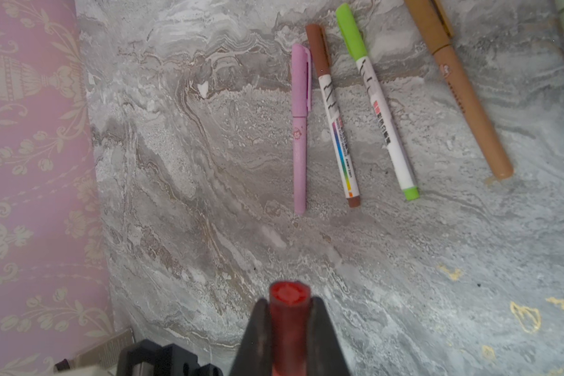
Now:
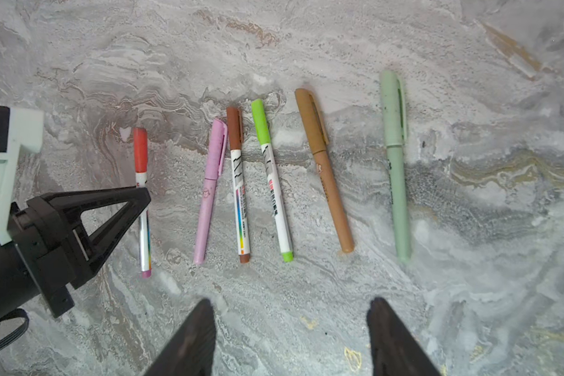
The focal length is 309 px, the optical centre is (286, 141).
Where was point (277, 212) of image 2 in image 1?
[390, 140]
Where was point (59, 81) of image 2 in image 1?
[138, 54]
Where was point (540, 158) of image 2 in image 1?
out of view
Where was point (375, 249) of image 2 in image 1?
[549, 168]
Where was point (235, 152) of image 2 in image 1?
[324, 79]
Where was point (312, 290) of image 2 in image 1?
[452, 233]
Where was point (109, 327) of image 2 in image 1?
[223, 282]
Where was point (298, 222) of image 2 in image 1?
[420, 149]
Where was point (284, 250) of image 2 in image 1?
[406, 186]
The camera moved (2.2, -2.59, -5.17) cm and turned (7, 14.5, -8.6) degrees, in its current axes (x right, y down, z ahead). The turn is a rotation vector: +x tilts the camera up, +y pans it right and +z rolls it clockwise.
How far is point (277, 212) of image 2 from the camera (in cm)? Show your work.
In image 1: (390, 140)
Lens distortion: small
Corrected for the turn = (390, 140) rotated by (-7, -14.5, 8.6) degrees = (305, 186)
Parallax in x = 305 - 277 = 28 px
Pixels from centre = 305 - 286 = 19 px
Depth = (focal length * move right - pixels from centre * move ahead) / parallax = (309 * 2.2 - 19 * (-5.17)) / 28 = (679.8 - (-98.23)) / 28 = 778.03 / 28 = 27.8 cm
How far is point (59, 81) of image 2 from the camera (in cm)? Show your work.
In image 1: (138, 54)
Lens distortion: small, but non-square pixels can throw off triangulation
Estimated depth ≈ 46.2 cm
